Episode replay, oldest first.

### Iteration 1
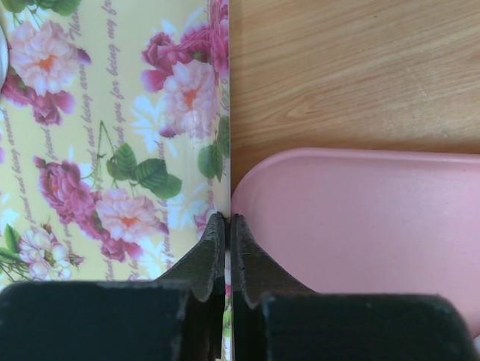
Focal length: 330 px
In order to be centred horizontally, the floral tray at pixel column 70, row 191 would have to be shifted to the right.
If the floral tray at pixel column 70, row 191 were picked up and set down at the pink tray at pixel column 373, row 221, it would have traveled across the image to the right.

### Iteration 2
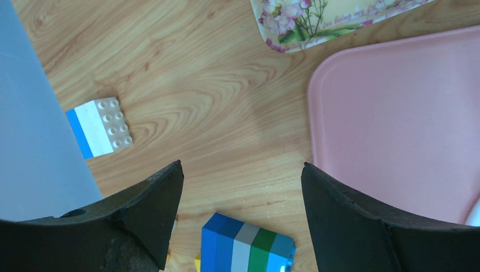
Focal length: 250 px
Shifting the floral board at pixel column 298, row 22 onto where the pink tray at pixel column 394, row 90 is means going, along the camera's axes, 7.3 cm to the right, 5.9 cm down and 1.1 cm back.
